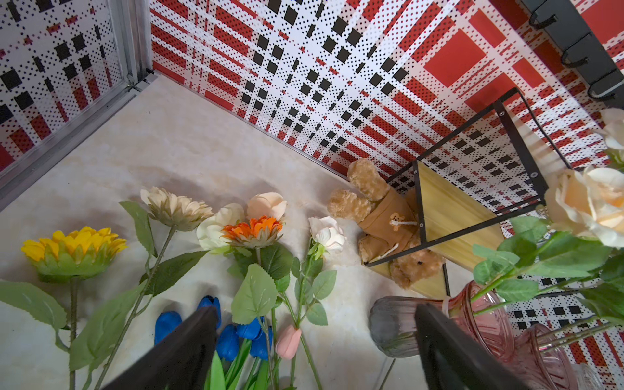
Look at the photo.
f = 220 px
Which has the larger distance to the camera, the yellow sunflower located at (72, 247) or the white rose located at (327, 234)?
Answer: The white rose is more distant.
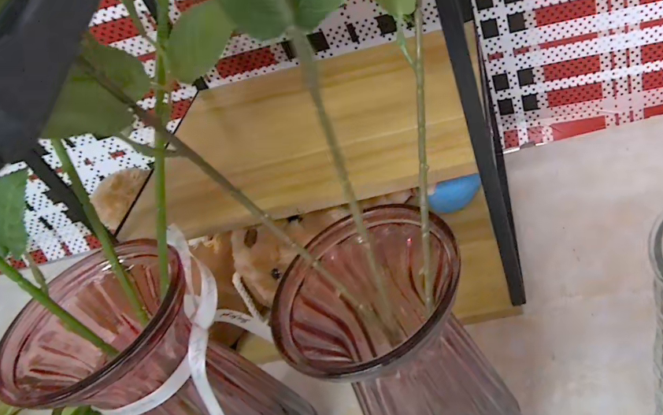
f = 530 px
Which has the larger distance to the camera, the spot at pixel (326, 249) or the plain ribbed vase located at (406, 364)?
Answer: The spot at pixel (326, 249) is more distant.
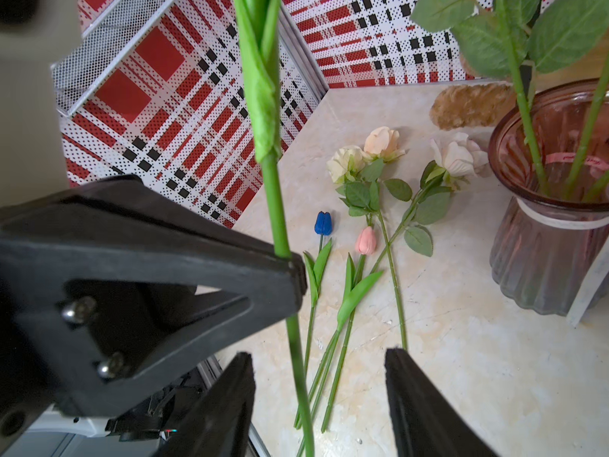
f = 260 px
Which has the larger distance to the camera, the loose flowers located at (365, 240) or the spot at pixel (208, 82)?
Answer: The spot at pixel (208, 82) is more distant.
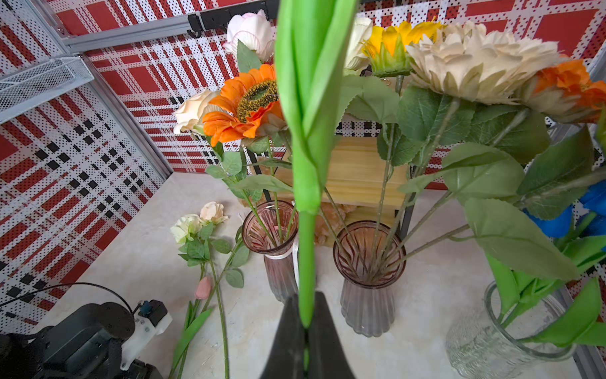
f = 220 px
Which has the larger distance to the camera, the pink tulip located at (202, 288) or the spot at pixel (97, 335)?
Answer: The pink tulip located at (202, 288) is more distant.
